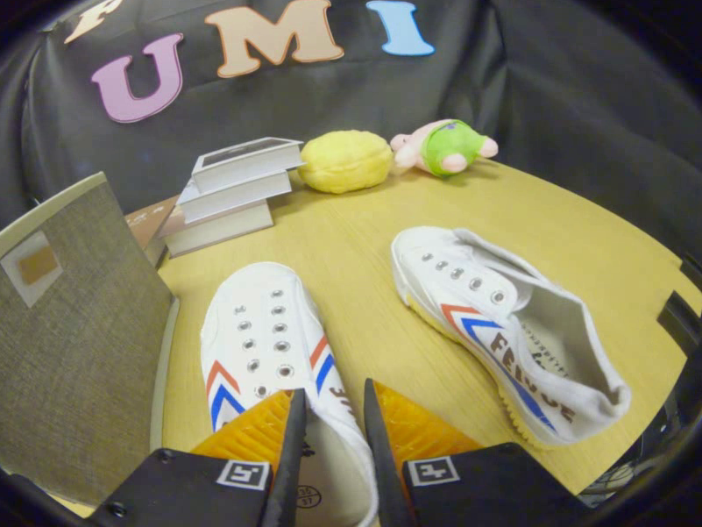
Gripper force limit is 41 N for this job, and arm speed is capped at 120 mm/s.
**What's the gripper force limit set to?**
The gripper force limit is 41 N.

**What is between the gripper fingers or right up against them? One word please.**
Shoe

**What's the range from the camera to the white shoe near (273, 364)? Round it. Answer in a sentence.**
The z-distance from the camera to the white shoe near (273, 364) is 14 cm.

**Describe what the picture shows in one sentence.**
A gripper with orange fingers reaches over a wooden table with a pair of white Feiyue sneakers, stacked books, a fabric-covered box-like object and two plush toys, in front of a black cloth with colored letters.

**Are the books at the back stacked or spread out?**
They are stacked in a pile.

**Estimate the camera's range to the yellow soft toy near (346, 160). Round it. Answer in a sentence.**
In this image, the depth of the yellow soft toy near (346, 160) is roughly 44 cm.

